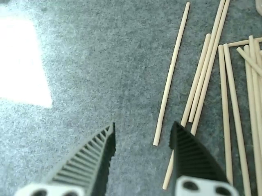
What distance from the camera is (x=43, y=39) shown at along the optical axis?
0.27 m

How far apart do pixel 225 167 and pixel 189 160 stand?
133 mm

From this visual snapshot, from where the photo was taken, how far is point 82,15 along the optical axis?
27.4 centimetres

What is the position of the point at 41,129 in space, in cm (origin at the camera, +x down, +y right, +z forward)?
(4.1, -11.7, 24.3)

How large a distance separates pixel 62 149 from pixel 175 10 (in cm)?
23.5

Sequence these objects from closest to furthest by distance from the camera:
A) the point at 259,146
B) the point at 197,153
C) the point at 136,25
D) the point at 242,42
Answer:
1. the point at 197,153
2. the point at 259,146
3. the point at 242,42
4. the point at 136,25

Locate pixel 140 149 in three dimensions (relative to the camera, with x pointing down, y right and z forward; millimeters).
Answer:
(61, 12, 218)

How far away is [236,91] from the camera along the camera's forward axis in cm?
21.6

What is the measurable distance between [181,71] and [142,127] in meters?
0.09

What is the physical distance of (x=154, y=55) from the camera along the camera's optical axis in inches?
9.53

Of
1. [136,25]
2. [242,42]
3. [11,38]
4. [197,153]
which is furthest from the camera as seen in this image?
[11,38]

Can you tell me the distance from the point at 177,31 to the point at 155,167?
0.17m

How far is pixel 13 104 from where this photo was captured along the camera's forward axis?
0.844ft

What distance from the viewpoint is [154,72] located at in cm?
23.7

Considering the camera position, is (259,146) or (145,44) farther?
(145,44)

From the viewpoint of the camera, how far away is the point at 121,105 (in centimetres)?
23.4

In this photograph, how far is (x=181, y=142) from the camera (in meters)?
0.11

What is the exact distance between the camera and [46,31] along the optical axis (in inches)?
10.91

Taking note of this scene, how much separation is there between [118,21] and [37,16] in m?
0.13

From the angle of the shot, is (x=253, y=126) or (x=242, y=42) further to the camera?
(x=242, y=42)

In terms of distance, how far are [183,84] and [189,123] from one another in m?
0.05

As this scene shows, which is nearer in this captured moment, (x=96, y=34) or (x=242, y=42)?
(x=242, y=42)

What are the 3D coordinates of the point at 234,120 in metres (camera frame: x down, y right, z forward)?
(0.026, 0.117, 0.209)
